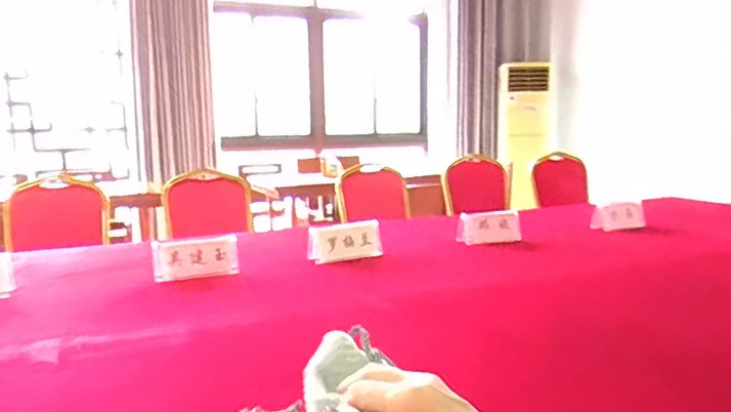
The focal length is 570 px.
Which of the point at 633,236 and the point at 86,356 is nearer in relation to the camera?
the point at 86,356

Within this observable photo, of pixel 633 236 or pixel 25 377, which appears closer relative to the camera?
pixel 25 377

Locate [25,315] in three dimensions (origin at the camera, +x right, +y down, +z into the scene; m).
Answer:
(-0.752, 0.241, 1.264)

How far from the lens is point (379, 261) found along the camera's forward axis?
5.746 ft

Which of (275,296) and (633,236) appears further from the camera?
(633,236)

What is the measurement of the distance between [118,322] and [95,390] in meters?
0.366

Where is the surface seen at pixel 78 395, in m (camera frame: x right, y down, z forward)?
(-0.428, 0.281, 0.853)

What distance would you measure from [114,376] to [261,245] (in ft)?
3.650

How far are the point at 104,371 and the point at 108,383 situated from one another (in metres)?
0.044

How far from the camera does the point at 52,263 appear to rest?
1712 millimetres

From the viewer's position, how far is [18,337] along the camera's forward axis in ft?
3.755

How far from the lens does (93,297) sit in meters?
1.386

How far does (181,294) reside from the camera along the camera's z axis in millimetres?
1375

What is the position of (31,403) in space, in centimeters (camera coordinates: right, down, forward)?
(-47.4, 27.9, 81.1)

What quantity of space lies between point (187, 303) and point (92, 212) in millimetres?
1524

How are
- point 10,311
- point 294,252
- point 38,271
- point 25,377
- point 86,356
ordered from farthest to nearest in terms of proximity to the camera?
1. point 294,252
2. point 38,271
3. point 10,311
4. point 86,356
5. point 25,377

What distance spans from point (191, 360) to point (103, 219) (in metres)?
1.890

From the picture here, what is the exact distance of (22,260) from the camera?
1696 mm

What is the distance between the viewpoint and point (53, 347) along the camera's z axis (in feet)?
3.421

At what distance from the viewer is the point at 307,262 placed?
1777 mm

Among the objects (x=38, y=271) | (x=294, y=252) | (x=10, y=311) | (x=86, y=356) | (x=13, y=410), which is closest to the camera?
(x=13, y=410)

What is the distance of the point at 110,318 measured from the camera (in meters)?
1.245

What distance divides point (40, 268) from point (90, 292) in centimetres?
36.8
